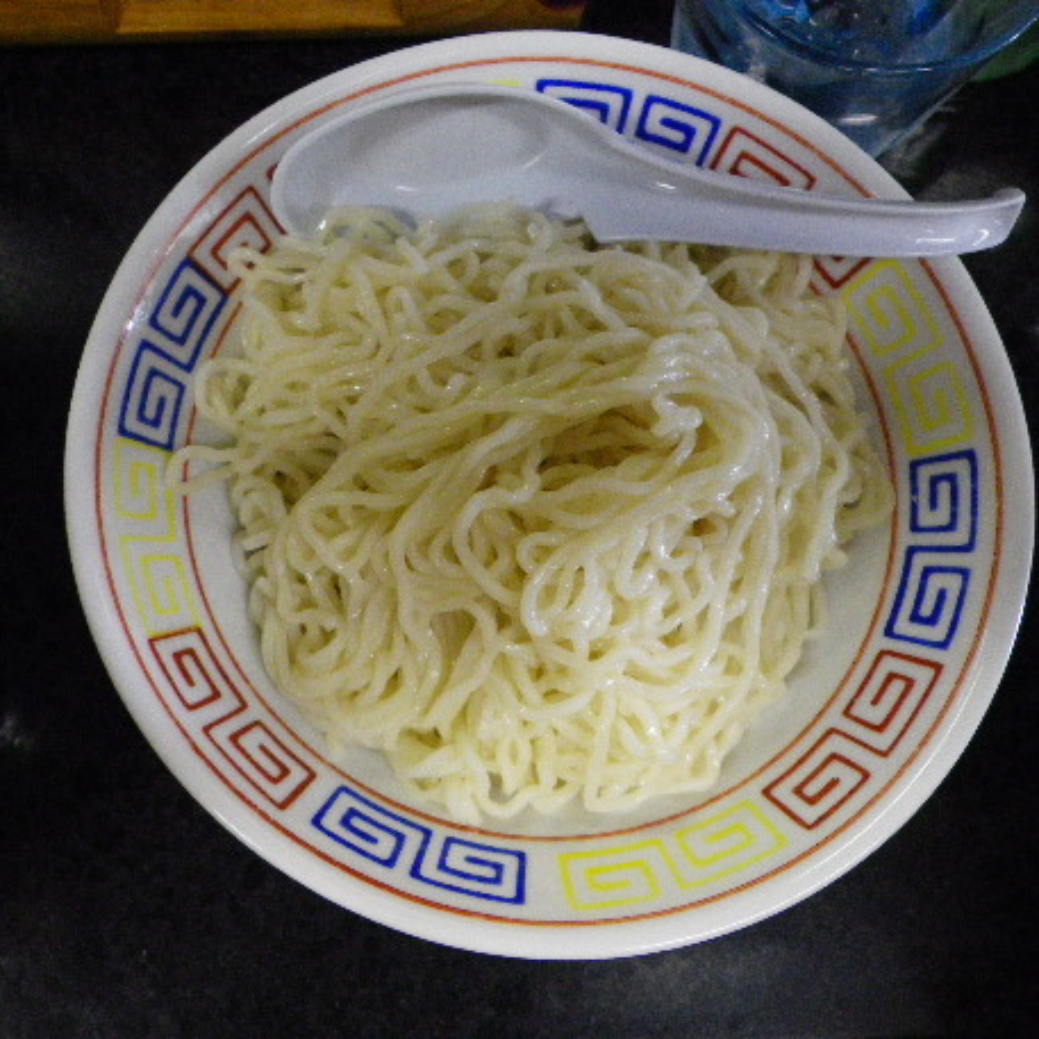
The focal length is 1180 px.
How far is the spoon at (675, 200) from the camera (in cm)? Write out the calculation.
Edges: (281, 159), (1024, 195)
Physical size across the view ≈ 17.5 cm
Apparent size = √((1024 - 281)² + (195 - 159)²) = 744 px
Depth = focal length · physical size / apparent size = 1180 · 17.5 / 744 = 27.8 cm
